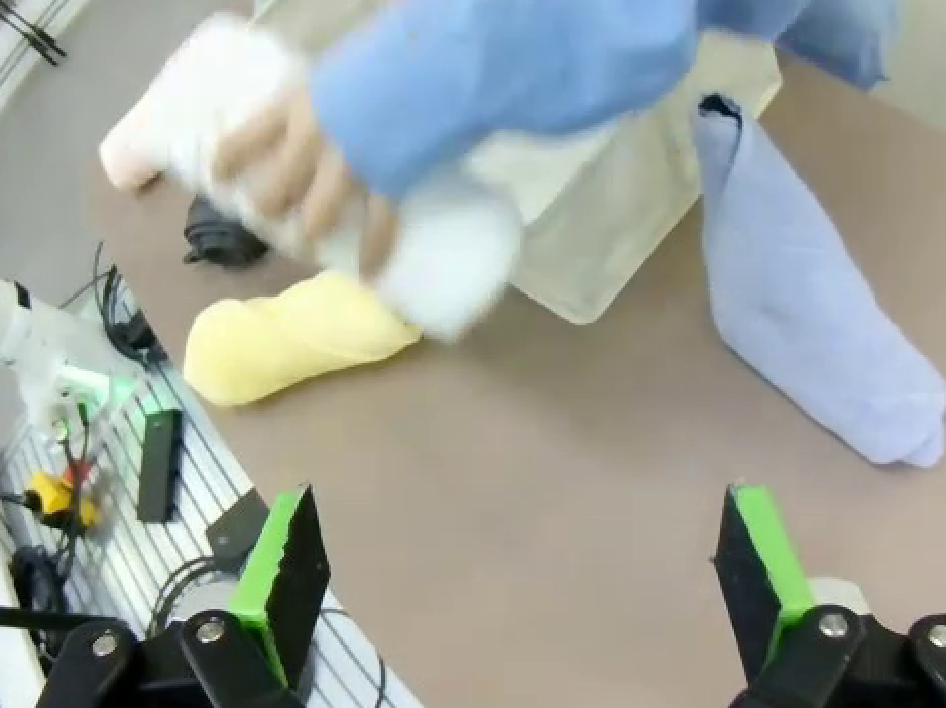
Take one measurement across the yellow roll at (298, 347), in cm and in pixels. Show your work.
Physical size: about 7.6 cm
Edge pixels: (282, 295), (309, 378)
Apparent size = sqrt((309 - 282)^2 + (378 - 295)^2) = 87 px
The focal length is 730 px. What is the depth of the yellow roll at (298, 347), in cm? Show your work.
Distance = focal length * physical size / apparent size = 730 * 7.6 / 87 = 63.8 cm
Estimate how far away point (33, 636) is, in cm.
83.2
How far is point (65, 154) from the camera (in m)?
2.897
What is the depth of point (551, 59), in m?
0.309
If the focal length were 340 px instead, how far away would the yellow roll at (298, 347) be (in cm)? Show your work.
Distance = focal length * physical size / apparent size = 340 * 7.6 / 87 = 29.7 cm
